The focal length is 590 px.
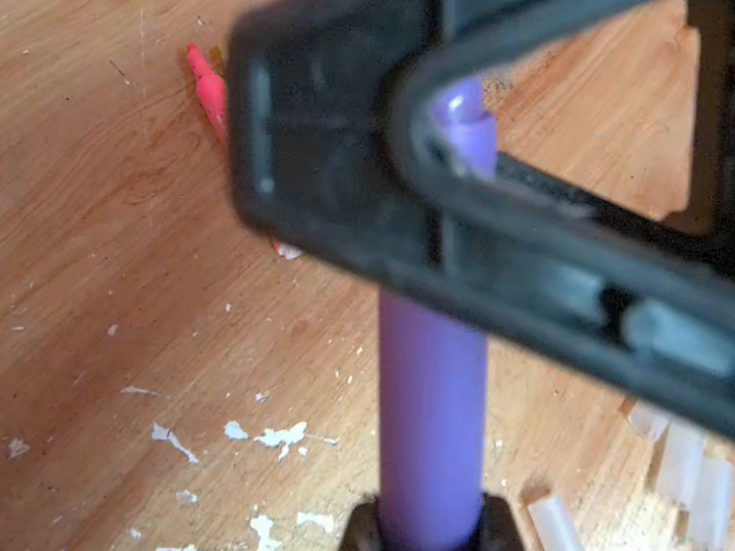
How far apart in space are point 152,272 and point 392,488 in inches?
8.65

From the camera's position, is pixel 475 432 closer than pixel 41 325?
Yes

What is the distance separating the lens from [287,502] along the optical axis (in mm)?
256

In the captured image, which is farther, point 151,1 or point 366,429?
point 151,1

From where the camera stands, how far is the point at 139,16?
1.053ft

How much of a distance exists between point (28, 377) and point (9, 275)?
0.04 metres

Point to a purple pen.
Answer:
(428,401)

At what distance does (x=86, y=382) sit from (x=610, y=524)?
229mm

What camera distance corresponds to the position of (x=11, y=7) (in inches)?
12.34

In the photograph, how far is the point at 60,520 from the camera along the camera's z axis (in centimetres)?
24.7

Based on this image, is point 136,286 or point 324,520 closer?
point 324,520

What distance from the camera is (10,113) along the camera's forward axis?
295 mm

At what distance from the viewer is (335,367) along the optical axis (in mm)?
274

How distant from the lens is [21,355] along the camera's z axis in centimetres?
26.3

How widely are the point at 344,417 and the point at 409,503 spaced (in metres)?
0.19

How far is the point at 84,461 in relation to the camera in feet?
0.83

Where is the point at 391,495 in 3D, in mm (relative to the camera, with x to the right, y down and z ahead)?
(4, 27, 85)

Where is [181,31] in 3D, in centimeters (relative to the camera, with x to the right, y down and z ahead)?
(-10.0, -12.6, 32.1)
